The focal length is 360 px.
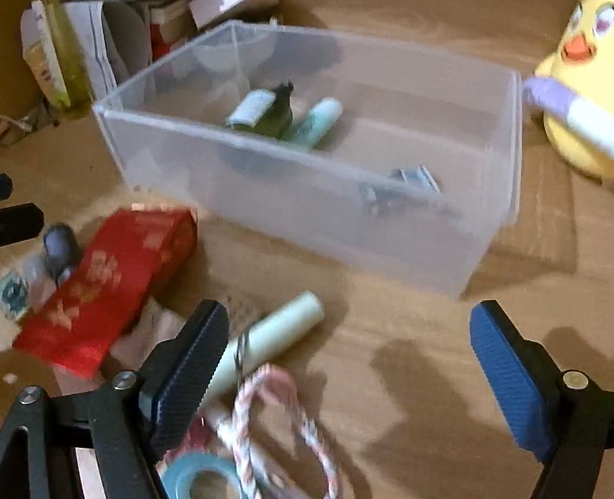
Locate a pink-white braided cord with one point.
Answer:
(289, 445)

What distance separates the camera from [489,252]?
20.2 centimetres

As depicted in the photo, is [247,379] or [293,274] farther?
[293,274]

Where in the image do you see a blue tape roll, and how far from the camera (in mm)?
[207, 492], 133 mm

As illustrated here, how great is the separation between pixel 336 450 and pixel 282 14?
420 millimetres

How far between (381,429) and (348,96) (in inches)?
10.12

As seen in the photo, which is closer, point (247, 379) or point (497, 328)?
point (497, 328)

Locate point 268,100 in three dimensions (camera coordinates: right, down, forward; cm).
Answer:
(-2.9, -10.5, 24.1)

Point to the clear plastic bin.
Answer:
(495,198)

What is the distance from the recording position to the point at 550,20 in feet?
0.797

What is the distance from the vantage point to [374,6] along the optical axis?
1.032 ft

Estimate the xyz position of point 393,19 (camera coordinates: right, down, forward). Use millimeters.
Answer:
(87, -241, 318)

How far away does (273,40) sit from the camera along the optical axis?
0.913ft

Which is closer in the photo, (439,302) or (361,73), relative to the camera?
(439,302)

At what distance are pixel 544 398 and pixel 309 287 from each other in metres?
0.147

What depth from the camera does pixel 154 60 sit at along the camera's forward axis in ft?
1.118

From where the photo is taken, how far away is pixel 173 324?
6.33 inches

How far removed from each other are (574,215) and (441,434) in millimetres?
186

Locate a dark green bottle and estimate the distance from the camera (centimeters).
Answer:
(260, 110), 23.6 centimeters

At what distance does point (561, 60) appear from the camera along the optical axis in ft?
0.657

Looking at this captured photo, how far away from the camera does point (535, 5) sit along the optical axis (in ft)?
0.787

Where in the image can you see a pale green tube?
[272, 333]
